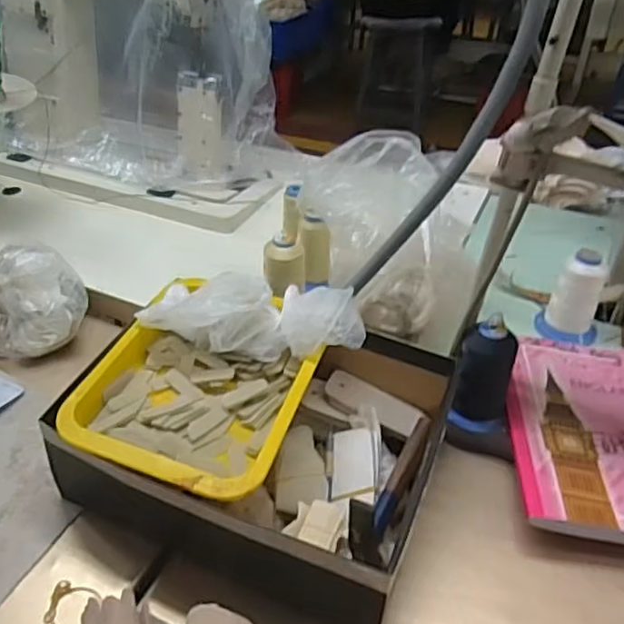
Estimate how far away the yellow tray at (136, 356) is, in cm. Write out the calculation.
Edge pixels: (69, 394), (270, 471)
Actual size ≈ 21.2 cm
Apparent size = √((270 - 69)² + (471 - 394)²) = 215 px
Focal length ≈ 620 px
Distance = focal length × actual size / apparent size = 620 × 21.2 / 215 = 61.1 cm
